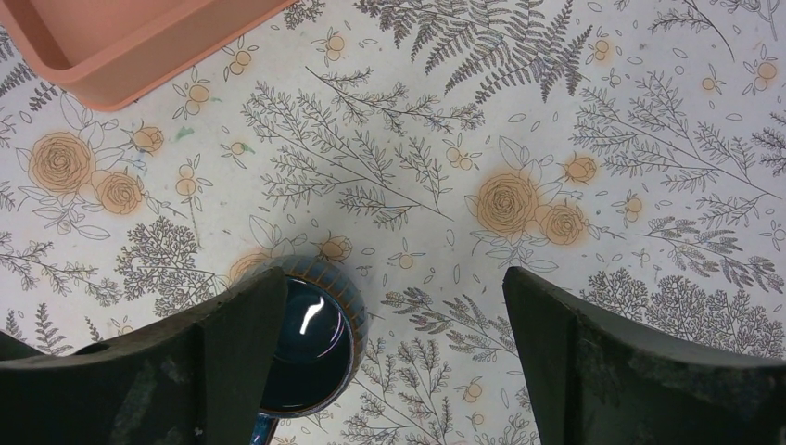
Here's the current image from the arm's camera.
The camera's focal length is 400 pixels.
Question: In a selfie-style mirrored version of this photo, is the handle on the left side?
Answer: No.

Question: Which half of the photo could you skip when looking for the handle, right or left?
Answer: Right.

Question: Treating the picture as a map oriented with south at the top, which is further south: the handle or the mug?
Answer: The mug.

